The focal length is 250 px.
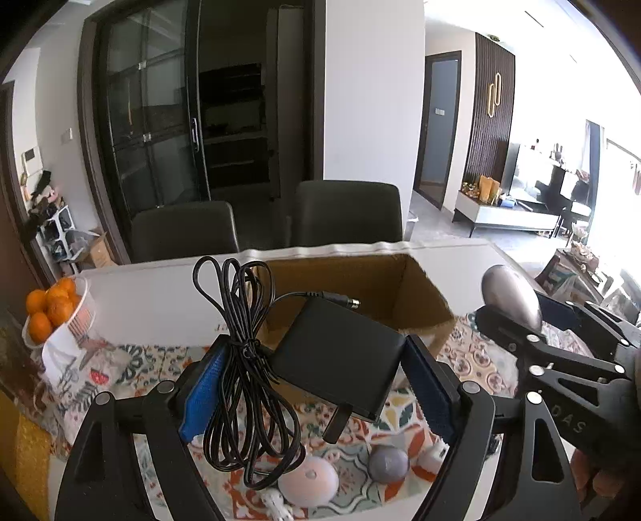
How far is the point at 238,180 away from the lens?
3.061 meters

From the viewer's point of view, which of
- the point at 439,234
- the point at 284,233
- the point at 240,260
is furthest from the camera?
the point at 439,234

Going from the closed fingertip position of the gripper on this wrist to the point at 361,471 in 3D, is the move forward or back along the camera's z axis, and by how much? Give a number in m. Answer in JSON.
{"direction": "forward", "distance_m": 0.106}

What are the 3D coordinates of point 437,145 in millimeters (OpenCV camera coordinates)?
(1822, -1933, 3064)

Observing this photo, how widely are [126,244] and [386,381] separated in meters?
2.029

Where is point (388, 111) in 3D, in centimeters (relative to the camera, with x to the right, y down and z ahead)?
(40.0, -92.0, 114.6)

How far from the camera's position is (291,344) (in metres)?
0.099

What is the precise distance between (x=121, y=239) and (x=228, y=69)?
2.468 meters

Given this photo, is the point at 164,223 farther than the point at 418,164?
No

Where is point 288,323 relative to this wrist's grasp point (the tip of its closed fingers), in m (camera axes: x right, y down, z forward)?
(-0.050, 0.051, 0.277)

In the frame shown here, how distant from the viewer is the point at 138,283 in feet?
1.711

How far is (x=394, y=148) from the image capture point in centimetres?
129.7

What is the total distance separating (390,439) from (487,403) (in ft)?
0.942

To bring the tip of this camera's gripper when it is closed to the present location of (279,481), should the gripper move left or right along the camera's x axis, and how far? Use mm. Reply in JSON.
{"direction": "left", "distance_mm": 45}

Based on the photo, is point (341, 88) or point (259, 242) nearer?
point (341, 88)

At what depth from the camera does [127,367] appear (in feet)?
1.082

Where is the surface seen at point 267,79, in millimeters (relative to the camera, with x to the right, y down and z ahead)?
(-314, -1193, 1156)

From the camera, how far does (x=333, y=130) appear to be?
118.8 centimetres

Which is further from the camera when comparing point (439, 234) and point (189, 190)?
point (439, 234)

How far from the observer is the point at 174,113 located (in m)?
1.044

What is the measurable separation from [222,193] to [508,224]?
3.628m

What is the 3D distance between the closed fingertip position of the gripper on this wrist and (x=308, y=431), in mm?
239

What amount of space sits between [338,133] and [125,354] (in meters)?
1.346

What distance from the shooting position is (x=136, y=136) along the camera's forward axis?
3.452 ft

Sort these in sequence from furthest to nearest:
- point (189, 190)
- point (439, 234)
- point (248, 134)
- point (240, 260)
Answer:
point (248, 134), point (439, 234), point (189, 190), point (240, 260)

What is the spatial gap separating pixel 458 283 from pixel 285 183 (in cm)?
132.6

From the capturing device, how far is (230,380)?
0.095 metres
